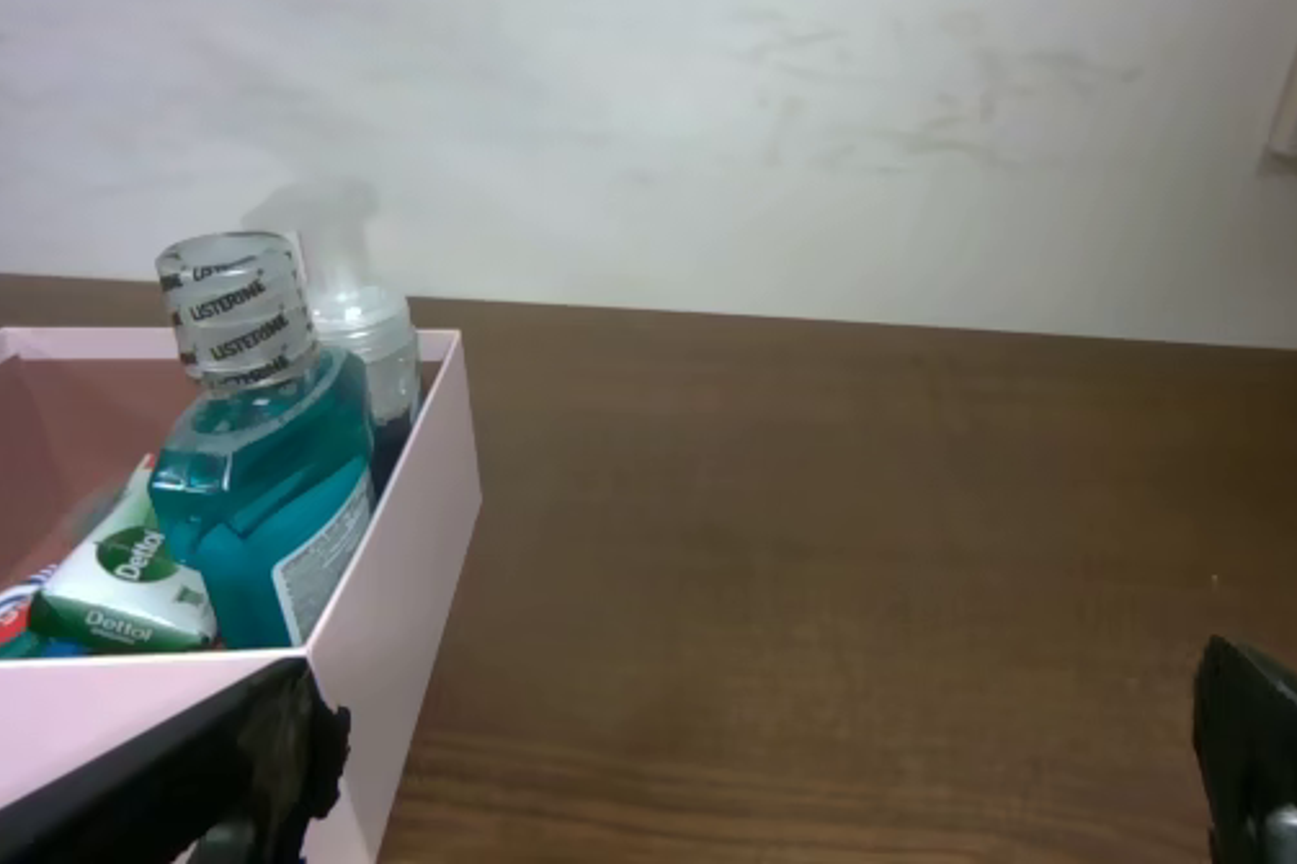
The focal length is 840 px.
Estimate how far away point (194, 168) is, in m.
0.604
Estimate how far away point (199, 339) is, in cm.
20.6
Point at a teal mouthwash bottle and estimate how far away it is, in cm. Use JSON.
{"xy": [259, 488], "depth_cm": 21.9}
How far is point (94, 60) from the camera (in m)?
0.572
